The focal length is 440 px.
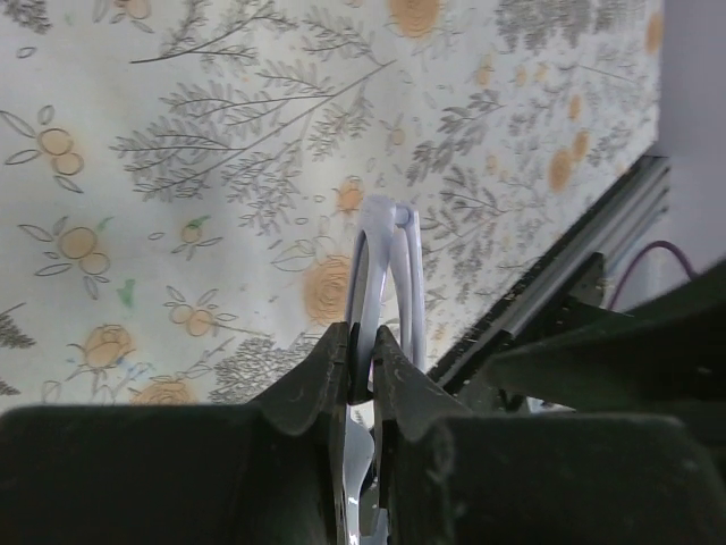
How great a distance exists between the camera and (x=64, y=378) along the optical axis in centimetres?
17.3

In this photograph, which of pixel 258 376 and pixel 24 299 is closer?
pixel 24 299

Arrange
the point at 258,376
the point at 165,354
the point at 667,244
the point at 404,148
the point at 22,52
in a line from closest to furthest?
the point at 22,52 → the point at 165,354 → the point at 258,376 → the point at 404,148 → the point at 667,244

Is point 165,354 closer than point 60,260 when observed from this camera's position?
No

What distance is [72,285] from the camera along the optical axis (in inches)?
6.61

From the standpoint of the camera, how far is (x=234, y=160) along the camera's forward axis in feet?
0.65

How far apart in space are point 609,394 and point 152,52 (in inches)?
8.87

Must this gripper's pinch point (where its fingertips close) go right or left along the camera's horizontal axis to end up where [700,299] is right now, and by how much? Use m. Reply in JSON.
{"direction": "right", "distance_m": 0.120}

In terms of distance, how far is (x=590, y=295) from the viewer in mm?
477

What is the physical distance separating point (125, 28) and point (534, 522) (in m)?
0.20

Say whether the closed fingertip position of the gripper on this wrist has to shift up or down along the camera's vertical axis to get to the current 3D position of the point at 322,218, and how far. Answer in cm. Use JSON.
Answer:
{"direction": "up", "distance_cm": 5.0}

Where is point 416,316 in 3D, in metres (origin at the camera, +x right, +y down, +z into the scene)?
(0.016, 0.012, 0.135)

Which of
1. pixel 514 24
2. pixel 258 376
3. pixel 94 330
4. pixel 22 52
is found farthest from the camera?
pixel 514 24

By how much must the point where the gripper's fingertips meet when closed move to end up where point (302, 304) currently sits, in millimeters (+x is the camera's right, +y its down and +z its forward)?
(-32, -4, 92)

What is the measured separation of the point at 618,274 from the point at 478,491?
602 millimetres

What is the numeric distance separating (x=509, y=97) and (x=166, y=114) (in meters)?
0.25

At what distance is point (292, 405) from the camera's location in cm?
7.9

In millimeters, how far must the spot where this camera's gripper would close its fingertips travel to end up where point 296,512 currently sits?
92

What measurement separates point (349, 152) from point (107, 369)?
15.6cm

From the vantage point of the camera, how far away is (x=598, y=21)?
15.08 inches

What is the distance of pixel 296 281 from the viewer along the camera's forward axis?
0.24 metres

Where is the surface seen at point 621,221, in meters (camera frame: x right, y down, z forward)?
(0.302, -0.064, 0.517)

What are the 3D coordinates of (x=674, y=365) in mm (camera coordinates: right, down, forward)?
(116, 33, 164)

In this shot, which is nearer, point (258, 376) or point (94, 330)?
point (94, 330)

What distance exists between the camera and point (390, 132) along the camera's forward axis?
25.6cm

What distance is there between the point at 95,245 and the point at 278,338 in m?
0.10

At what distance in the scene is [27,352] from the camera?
16.3 centimetres
